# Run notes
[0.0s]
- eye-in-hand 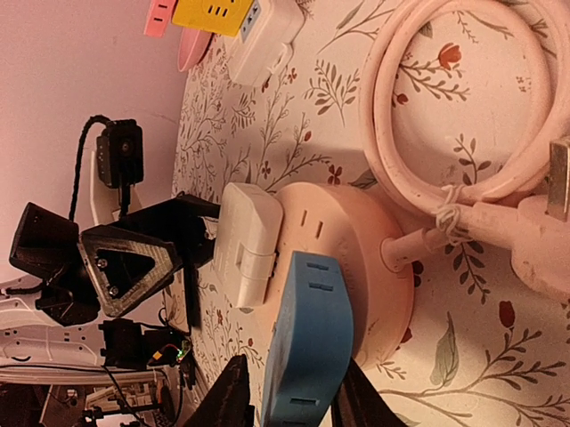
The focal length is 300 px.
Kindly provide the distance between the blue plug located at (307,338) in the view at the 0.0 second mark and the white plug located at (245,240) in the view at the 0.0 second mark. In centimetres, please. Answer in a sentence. Taking depth into account, the blue plug located at (307,338) in the view at the 0.0 second mark and the white plug located at (245,240) in the view at the 0.0 second mark are 8.4 centimetres apart.
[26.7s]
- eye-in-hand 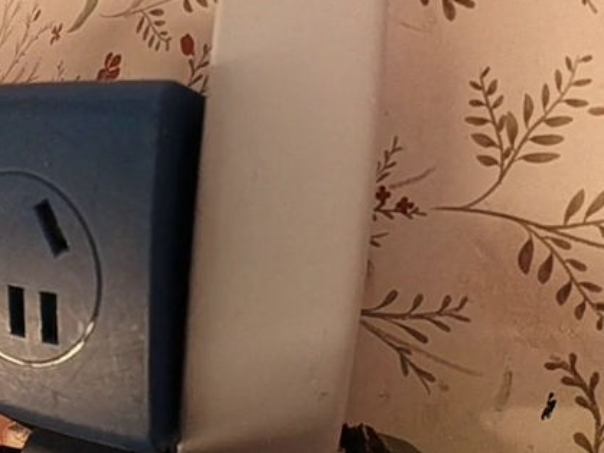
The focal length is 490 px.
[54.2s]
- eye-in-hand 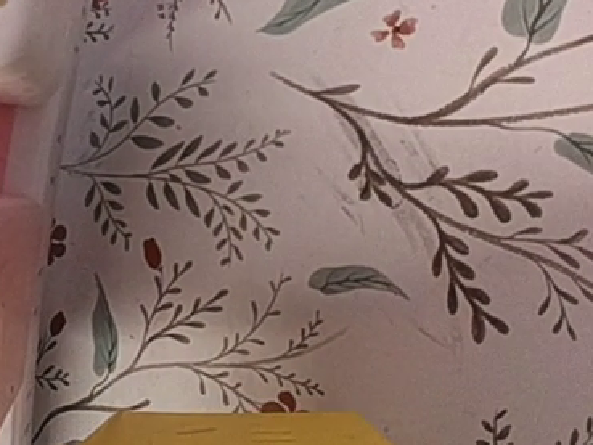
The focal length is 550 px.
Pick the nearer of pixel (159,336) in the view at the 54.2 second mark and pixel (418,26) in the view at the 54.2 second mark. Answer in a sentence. Of pixel (159,336) in the view at the 54.2 second mark and pixel (418,26) in the view at the 54.2 second mark, the lower depth value goes to pixel (418,26) in the view at the 54.2 second mark.
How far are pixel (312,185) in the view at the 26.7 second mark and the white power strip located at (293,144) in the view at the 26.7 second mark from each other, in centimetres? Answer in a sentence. The segment joining pixel (312,185) in the view at the 26.7 second mark and the white power strip located at (293,144) in the view at the 26.7 second mark has a length of 0.6 centimetres.
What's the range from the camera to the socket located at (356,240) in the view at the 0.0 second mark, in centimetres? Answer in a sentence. The distance from the camera to the socket located at (356,240) in the view at the 0.0 second mark is 11.0 centimetres.
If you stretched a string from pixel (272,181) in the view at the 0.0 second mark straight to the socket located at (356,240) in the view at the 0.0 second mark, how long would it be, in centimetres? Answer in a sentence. The distance separating pixel (272,181) in the view at the 0.0 second mark and the socket located at (356,240) in the view at the 0.0 second mark is roughly 12.8 centimetres.
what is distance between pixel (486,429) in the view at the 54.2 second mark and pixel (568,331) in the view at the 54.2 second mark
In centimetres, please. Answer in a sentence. Measured in 3D, the distance from pixel (486,429) in the view at the 54.2 second mark to pixel (568,331) in the view at the 54.2 second mark is 2.8 centimetres.
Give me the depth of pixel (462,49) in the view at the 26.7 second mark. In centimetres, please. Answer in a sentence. The photo places pixel (462,49) in the view at the 26.7 second mark at a depth of 11.1 centimetres.
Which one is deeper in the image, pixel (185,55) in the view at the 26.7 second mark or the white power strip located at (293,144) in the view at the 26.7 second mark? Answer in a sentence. Of the pair the white power strip located at (293,144) in the view at the 26.7 second mark and pixel (185,55) in the view at the 26.7 second mark, the one farther out is pixel (185,55) in the view at the 26.7 second mark.
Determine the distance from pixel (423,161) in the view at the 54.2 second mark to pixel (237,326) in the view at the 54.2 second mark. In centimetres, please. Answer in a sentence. Going straight from pixel (423,161) in the view at the 54.2 second mark to pixel (237,326) in the view at the 54.2 second mark covers 6.4 centimetres.
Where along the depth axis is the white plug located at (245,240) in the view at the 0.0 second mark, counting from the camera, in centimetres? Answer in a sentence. Judging by eye, the white plug located at (245,240) in the view at the 0.0 second mark is 15.6 centimetres from the camera.
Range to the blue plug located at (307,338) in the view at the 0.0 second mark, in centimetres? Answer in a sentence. The blue plug located at (307,338) in the view at the 0.0 second mark lies at roughly 7.9 centimetres from the camera.
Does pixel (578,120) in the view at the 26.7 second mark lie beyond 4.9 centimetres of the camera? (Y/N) Y
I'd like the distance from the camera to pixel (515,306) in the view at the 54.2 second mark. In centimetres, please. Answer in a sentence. The estimated depth of pixel (515,306) in the view at the 54.2 second mark from the camera is 11.4 centimetres.
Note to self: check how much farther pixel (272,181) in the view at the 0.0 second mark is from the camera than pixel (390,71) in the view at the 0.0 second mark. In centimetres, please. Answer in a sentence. The range offset of pixel (272,181) in the view at the 0.0 second mark beyond pixel (390,71) in the view at the 0.0 second mark is 10.1 centimetres.
